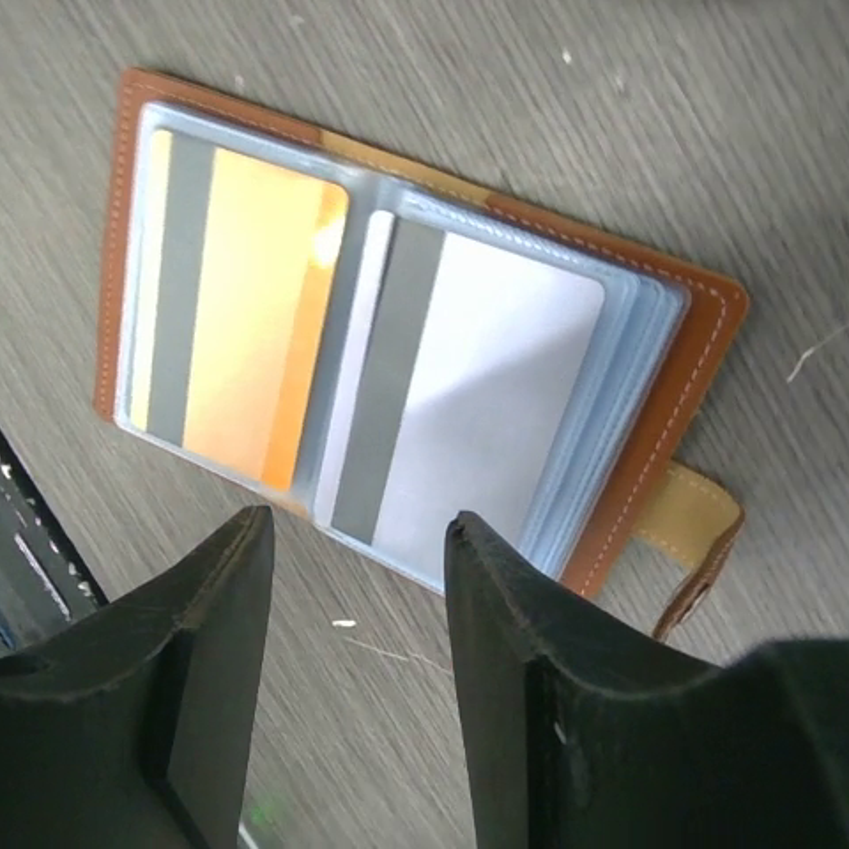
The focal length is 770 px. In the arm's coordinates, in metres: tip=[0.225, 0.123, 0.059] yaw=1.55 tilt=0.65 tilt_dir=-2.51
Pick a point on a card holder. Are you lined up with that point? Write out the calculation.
Card holder: at (413, 352)
Going straight down, the gripper lands at: (429, 450)
Error right in the picture ≈ -0.004 m
Error up in the picture ≈ 0.024 m
Picture right, in the arm's axes = (cos(yaw), sin(yaw)) = (cos(1.55), sin(1.55)) = (0.021, 1.000)
Picture up, in the arm's axes = (-sin(yaw), cos(yaw)) = (-1.000, 0.021)
Move = error right × picture right + error up × picture up = -0.004 × (0.021, 1.000) + 0.024 × (-1.000, 0.021) = (-0.024, -0.003) m
New position = tip + move = (0.225, 0.123) + (-0.024, -0.003) = (0.201, 0.120) m
Distance to move = √((-0.024)² + (-0.003)²) = 0.024 m
Lined up (within 0.02 m)? 0.024 ≥ 0.02, so no
